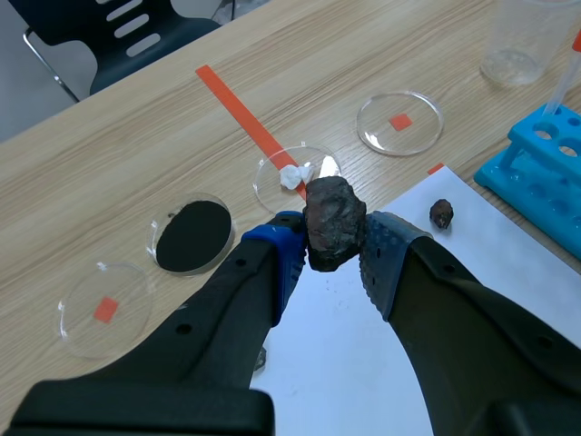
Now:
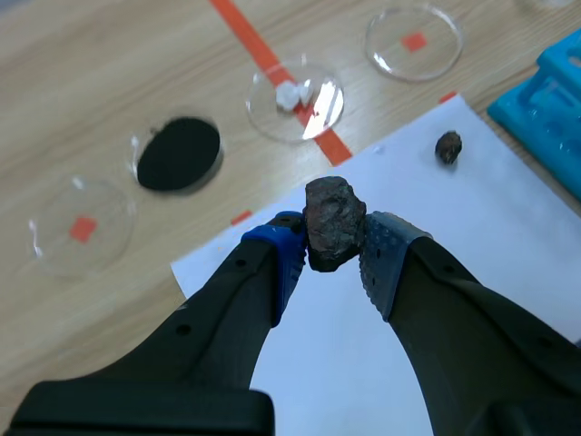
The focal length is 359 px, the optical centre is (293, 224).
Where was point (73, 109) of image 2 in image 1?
[100, 200]
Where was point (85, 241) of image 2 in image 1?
[108, 321]
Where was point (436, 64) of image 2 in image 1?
[422, 140]
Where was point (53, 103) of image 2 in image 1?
[82, 195]
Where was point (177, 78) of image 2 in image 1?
[192, 167]
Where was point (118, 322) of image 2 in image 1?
hidden
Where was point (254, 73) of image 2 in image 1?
[260, 159]
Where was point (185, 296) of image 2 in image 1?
hidden
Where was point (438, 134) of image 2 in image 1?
[431, 202]
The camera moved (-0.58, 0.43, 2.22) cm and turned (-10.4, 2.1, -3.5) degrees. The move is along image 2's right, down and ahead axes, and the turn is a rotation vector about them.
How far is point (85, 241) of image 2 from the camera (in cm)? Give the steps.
Same point in image 1: (108, 321)
Lens distortion: small
Without the rotation = (108, 321) rotated by (10.4, -2.1, 3.5) degrees = (93, 243)
Shift in x = 93 - 85 = 8 px, too small to triangulate
Estimated depth ≈ 30.2 cm
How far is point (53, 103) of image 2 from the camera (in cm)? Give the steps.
Same point in image 1: (82, 195)
Lens distortion: small
Without the rotation = (82, 195) rotated by (10.4, -2.1, 3.5) degrees = (60, 112)
Shift in y = 112 - 103 = 9 px, too small to triangulate
Estimated depth ≈ 35.3 cm
